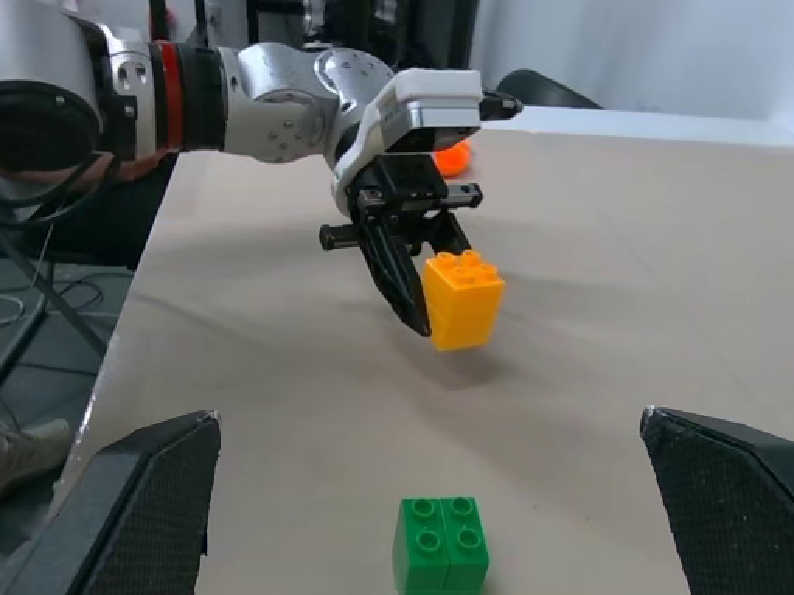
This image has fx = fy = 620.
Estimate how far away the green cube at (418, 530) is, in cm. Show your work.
True span ≈ 3.3 cm
Opposite edges: (417, 498), (421, 588)
Span in the image = √((421 - 417)² + (588 - 498)²) = 90 px
Distance = focal length · true span / span in the image = 620 · 3.3 / 90 = 22.7 cm
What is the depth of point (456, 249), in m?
0.350
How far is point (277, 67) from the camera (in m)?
0.345
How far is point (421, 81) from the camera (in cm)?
28.9
